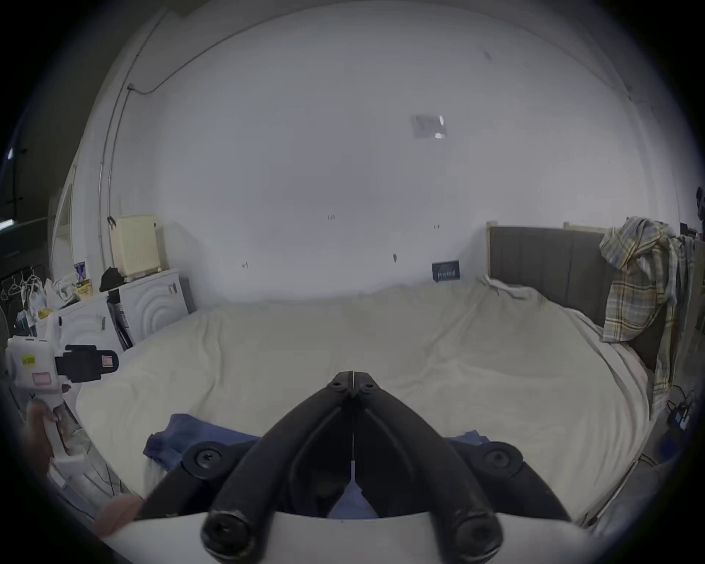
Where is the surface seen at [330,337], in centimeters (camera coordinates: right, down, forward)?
(-7.4, 19.0, 69.4)

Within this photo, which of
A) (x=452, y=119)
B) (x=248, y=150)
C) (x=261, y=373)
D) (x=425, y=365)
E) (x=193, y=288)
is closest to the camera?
(x=425, y=365)

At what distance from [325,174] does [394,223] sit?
50.0 centimetres

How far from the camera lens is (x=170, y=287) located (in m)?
1.136

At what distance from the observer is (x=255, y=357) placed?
605 mm

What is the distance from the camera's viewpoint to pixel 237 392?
44.0cm

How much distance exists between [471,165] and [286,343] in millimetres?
1391

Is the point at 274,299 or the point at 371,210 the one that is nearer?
the point at 371,210

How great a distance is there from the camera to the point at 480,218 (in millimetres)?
1099

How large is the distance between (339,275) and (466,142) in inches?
46.89

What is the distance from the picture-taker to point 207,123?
3.453 feet

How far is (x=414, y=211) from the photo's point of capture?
1.136 m

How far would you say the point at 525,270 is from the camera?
717 millimetres

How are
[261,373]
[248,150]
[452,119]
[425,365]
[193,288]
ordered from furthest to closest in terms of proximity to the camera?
[193,288] > [248,150] > [452,119] > [261,373] > [425,365]

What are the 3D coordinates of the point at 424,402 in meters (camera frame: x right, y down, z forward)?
(0.146, 0.245, 0.363)

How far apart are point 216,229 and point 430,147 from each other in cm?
152.3

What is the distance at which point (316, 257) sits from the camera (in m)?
1.245

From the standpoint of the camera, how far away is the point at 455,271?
1.189m

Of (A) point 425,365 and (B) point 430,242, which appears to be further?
(B) point 430,242

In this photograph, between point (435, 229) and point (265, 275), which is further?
point (265, 275)

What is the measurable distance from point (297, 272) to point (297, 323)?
499 millimetres

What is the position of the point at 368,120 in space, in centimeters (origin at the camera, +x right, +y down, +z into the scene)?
(10.0, -98.0, 101.8)

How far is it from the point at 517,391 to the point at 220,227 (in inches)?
67.04
